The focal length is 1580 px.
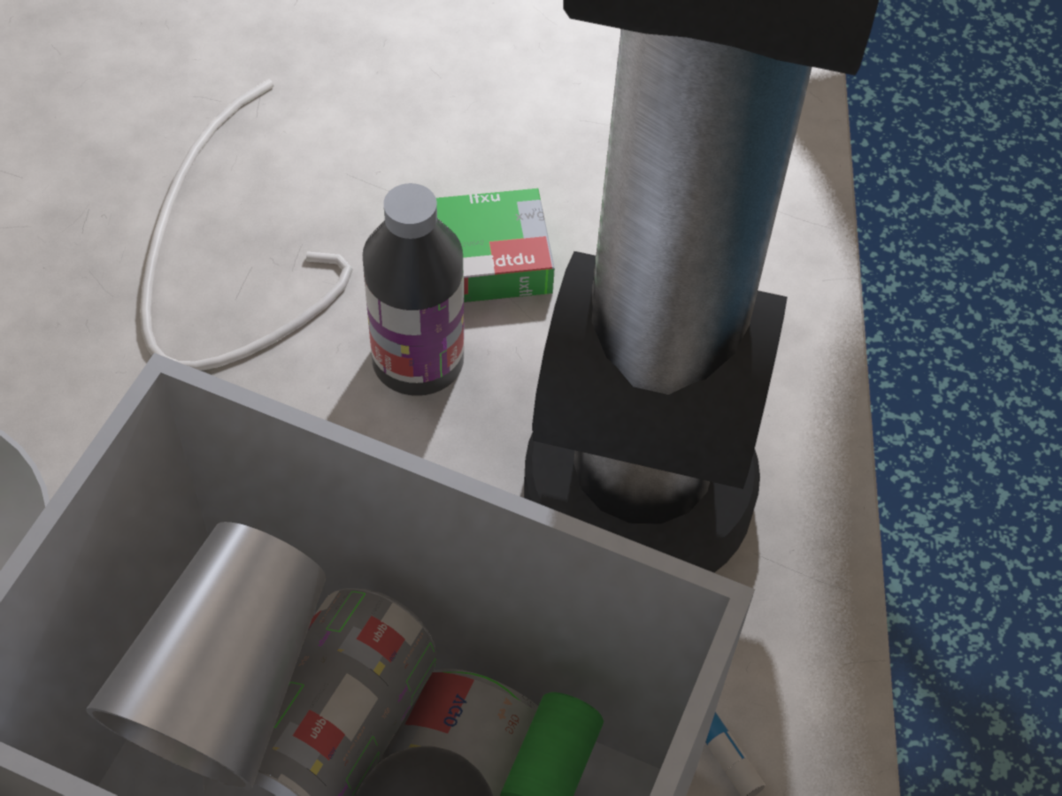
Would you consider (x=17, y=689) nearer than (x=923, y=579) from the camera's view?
Yes

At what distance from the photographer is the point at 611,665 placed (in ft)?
2.583

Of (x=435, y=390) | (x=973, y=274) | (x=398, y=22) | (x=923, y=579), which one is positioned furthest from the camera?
(x=973, y=274)

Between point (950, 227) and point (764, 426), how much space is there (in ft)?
3.913

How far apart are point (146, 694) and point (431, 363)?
1.187 ft

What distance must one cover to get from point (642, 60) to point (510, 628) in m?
0.306

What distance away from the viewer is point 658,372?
2.592 ft

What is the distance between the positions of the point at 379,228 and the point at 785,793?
39.1cm

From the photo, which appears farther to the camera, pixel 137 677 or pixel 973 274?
pixel 973 274

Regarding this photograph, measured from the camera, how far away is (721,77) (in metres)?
0.627

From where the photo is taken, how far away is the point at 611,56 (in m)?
1.173

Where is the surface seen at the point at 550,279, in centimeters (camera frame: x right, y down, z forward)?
(1.3, -7.8, 103.5)

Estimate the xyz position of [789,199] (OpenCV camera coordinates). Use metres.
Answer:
(0.180, -0.138, 1.101)

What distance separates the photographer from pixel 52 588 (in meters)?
0.714

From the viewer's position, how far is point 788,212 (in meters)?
1.094

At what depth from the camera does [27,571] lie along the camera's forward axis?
68.6 cm

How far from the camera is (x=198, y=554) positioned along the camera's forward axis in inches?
27.73

